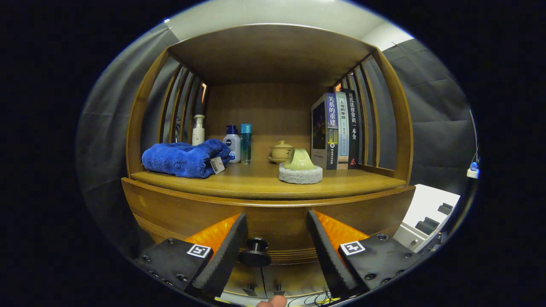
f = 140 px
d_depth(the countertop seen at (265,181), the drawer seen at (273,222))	0.08 metres.
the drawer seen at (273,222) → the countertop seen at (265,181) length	0.09 metres.
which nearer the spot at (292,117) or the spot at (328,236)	The spot at (328,236).
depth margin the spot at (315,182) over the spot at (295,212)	0.07 metres.
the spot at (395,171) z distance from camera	0.21 metres.
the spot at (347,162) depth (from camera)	0.36 metres.
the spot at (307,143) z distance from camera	0.54 metres.
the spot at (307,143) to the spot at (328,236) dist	0.48 metres.
